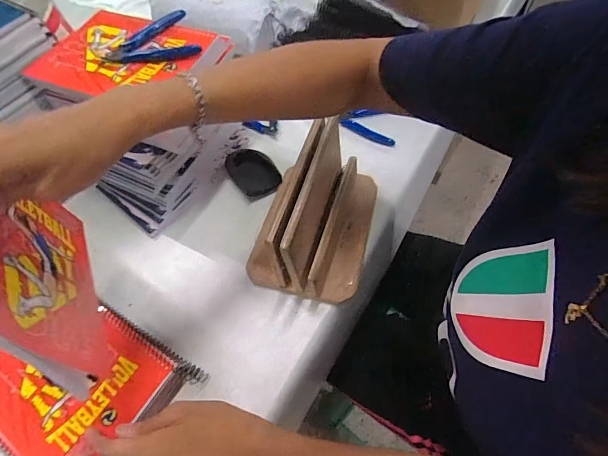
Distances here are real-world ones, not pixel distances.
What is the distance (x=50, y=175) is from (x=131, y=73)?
0.789 ft

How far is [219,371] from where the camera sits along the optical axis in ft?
1.409

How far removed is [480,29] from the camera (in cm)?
27.6

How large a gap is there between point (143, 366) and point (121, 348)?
3.5cm

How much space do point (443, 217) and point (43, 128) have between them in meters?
1.266

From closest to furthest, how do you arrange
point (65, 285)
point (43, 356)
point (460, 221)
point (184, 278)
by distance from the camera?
1. point (43, 356)
2. point (65, 285)
3. point (184, 278)
4. point (460, 221)

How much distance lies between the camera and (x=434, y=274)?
68.3 centimetres

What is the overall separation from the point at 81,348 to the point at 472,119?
0.372 m

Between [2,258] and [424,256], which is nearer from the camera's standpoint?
[2,258]

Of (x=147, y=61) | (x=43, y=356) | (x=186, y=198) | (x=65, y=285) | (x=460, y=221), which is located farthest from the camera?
(x=460, y=221)

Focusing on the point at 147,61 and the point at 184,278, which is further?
the point at 184,278

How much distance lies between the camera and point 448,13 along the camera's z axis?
0.716 meters

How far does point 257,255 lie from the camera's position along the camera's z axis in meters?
0.492

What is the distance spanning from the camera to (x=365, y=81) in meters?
0.347

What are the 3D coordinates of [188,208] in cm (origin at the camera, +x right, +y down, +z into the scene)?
(-16.8, -2.8, 55.3)

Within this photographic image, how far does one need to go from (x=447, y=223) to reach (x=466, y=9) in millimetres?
757

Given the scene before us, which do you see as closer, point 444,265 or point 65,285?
point 65,285

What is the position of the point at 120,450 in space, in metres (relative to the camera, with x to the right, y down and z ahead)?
(-0.164, 0.198, 0.338)

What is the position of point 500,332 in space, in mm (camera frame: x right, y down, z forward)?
(155, 83, 299)

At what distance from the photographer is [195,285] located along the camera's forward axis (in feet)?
1.613

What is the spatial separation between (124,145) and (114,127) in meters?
0.015

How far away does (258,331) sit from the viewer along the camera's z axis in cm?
45.1

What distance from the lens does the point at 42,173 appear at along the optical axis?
247 millimetres
